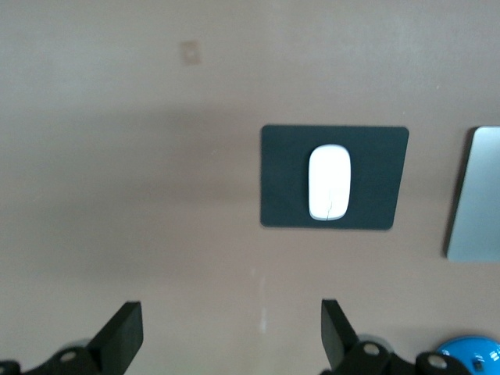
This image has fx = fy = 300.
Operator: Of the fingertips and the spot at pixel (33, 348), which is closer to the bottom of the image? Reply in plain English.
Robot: The spot at pixel (33, 348) is nearer the bottom of the image than the fingertips.
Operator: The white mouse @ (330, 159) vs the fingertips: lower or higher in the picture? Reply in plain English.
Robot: In the picture, the white mouse @ (330, 159) appears higher than the fingertips.
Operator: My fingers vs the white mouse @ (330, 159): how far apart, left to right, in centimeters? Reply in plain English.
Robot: The off-center distance of the white mouse @ (330, 159) from the gripper centerline is 12.1 cm to the right.
